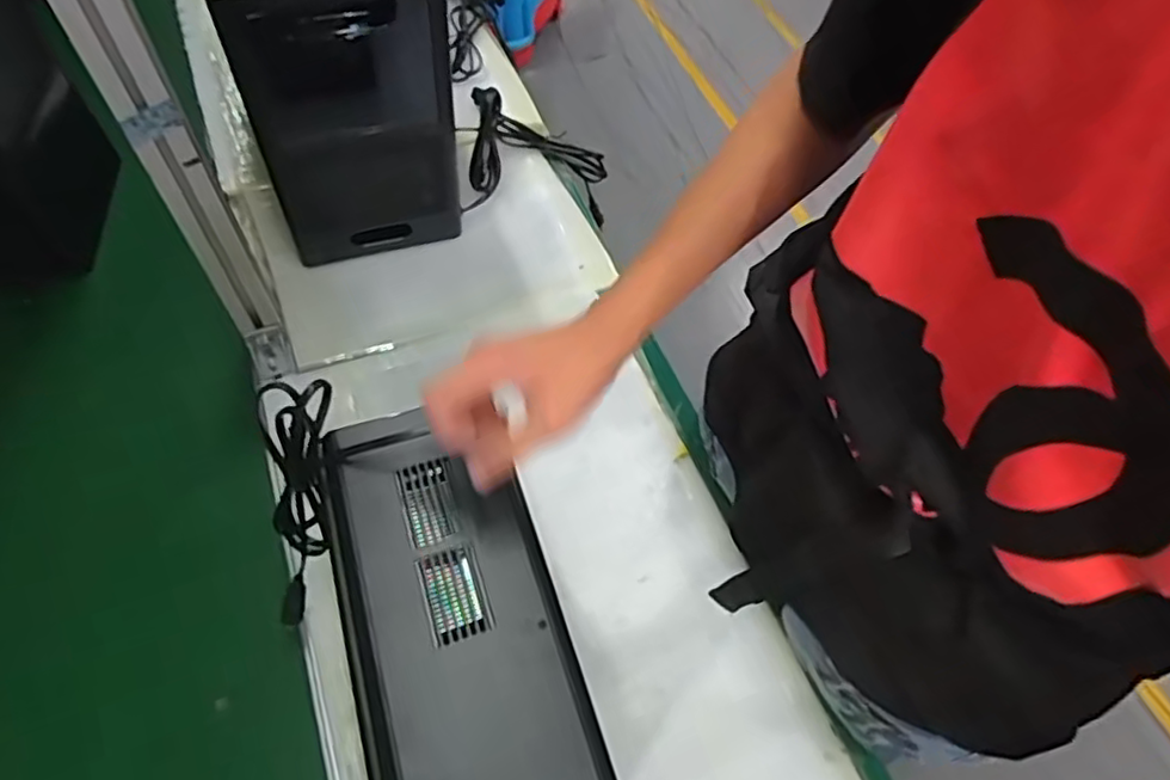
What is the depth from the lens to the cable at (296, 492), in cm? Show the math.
Edge pixels: (293, 386), (293, 627)
Real span across the view ≈ 18.7 cm
Span in pixels = 627 - 386 = 241 px
Focal length ≈ 730 px
Distance = focal length * real span / span in pixels = 730 * 18.7 / 241 = 56.6 cm
